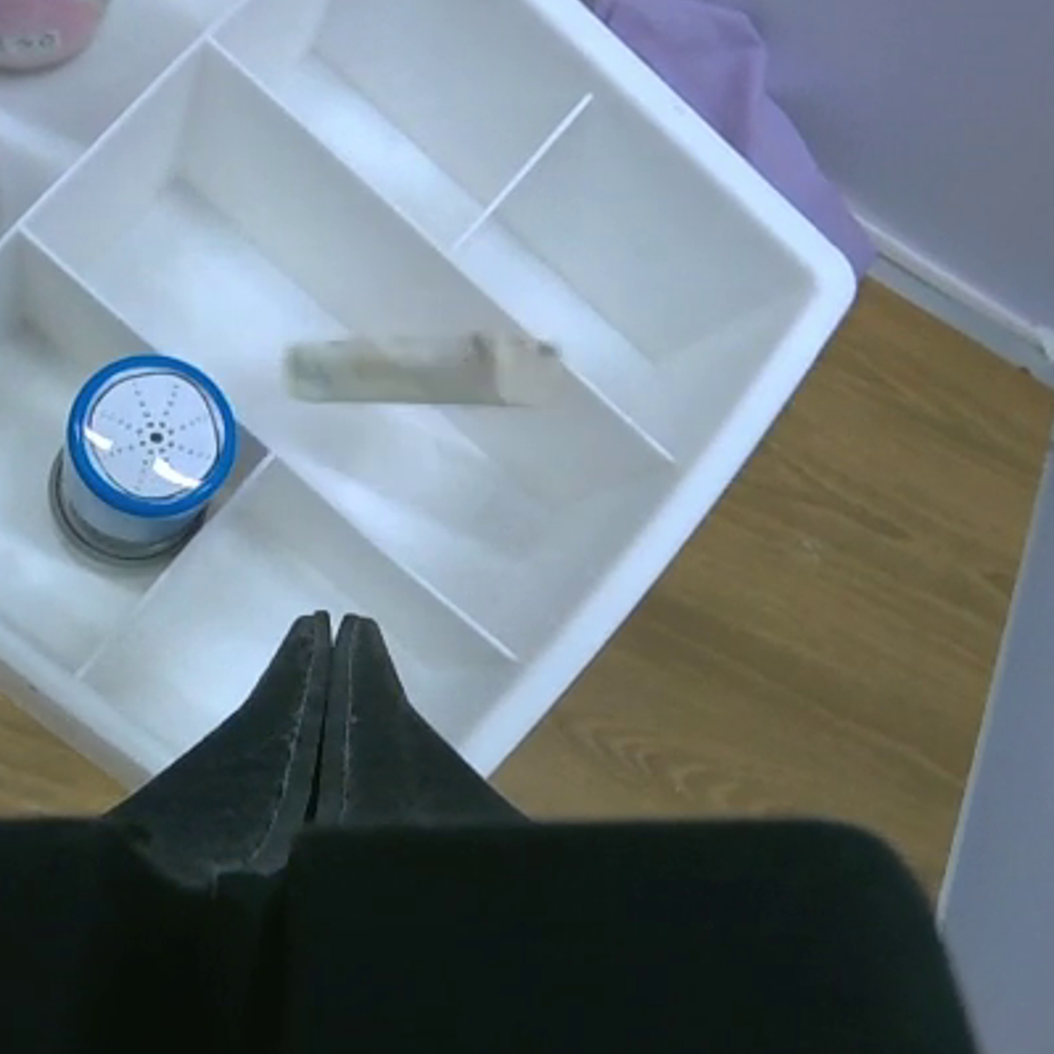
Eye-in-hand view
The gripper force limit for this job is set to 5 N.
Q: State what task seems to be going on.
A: The gripper seems to be placing items into, or picking them out of, a divided tray.
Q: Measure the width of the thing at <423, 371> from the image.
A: 0.6 inches
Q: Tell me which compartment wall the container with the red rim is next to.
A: No container here has a red rim; the round one beside a divider has a blue rim.
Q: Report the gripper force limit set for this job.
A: The gripper force limit is 5 N.
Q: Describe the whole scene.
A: A dark gripper with closed, pointed fingers reaches over a white tray split into compartments. In the tray are a round container with a blue rim, a blurry pale oblong object and part of a pinkish item at the top left corner. Around it are a wood-look surface, some purple fabric-like material and pale bluish-grey surfaces.
